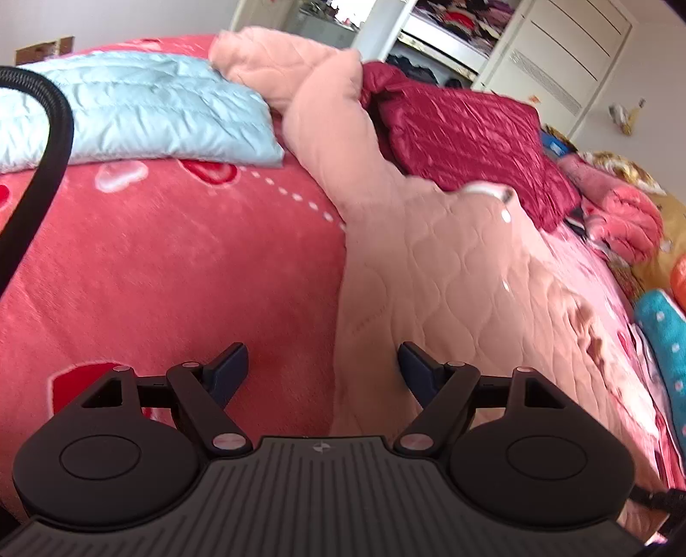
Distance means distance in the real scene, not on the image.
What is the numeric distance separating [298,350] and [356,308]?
0.036m

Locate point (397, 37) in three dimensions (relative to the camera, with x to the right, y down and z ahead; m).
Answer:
(0.451, -1.844, 1.900)

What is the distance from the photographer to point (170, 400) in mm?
81

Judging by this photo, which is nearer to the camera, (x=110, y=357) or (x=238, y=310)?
(x=110, y=357)

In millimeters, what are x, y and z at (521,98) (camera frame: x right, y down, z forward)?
(1419, -1385, 1908)

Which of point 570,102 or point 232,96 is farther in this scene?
point 570,102

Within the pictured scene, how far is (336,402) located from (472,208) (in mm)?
250

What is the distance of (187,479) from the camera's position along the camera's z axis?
4.5 cm

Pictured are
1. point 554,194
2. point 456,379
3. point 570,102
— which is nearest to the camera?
point 456,379

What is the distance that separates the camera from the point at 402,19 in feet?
5.801

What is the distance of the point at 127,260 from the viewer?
139 mm

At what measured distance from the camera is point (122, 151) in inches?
6.61

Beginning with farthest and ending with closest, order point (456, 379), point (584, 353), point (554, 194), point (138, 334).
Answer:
point (554, 194), point (584, 353), point (138, 334), point (456, 379)

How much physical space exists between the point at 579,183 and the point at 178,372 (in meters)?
1.522

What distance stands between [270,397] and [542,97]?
9.097 feet

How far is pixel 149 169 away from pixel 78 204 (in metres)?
0.061

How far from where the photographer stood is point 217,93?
8.92 inches

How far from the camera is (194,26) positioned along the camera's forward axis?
1533mm

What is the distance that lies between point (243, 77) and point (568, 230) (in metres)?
1.066

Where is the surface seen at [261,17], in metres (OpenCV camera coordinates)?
(-0.690, -2.334, 2.063)

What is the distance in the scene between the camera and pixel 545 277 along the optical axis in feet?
1.119

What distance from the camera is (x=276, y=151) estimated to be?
247 mm

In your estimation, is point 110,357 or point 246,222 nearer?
point 110,357
